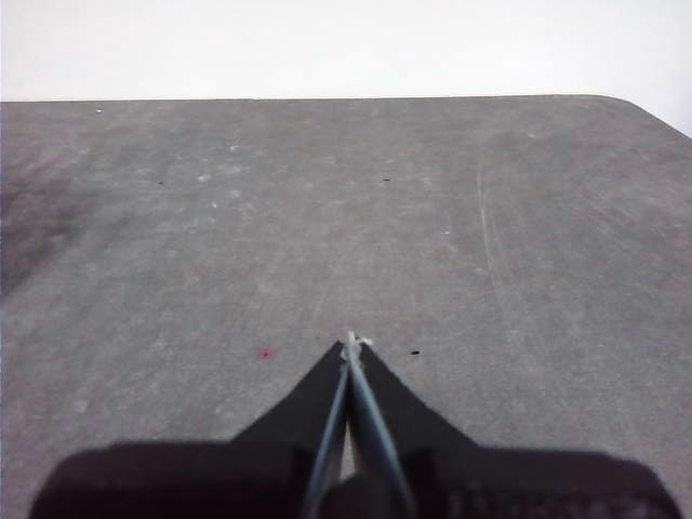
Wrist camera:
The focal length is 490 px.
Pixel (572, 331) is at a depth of 30.8 cm.
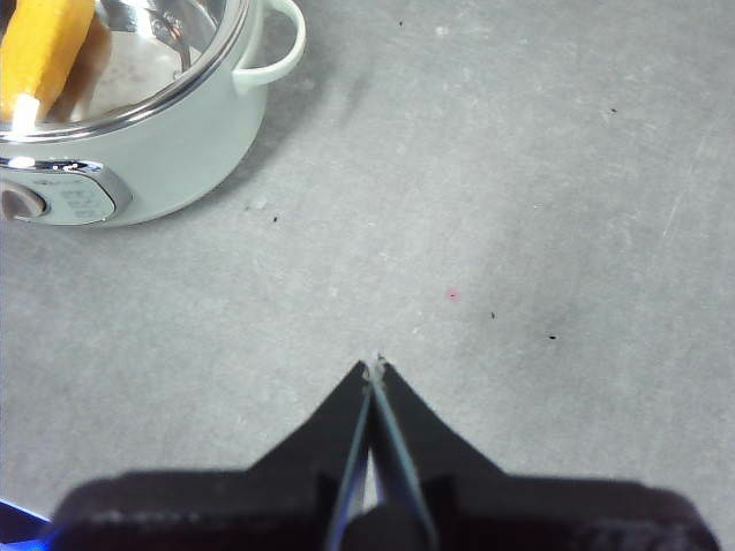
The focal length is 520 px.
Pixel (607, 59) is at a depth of 53.0 cm.
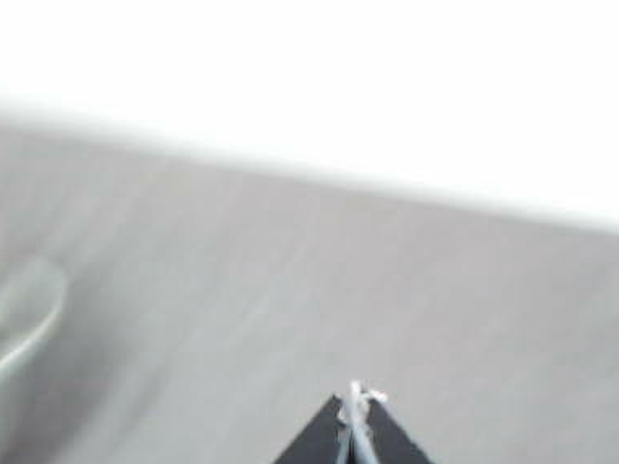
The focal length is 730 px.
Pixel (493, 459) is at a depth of 49.9 cm.
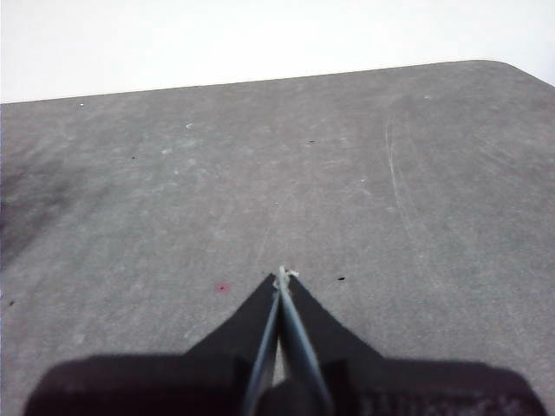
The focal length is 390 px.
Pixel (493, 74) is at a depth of 64.9 cm.
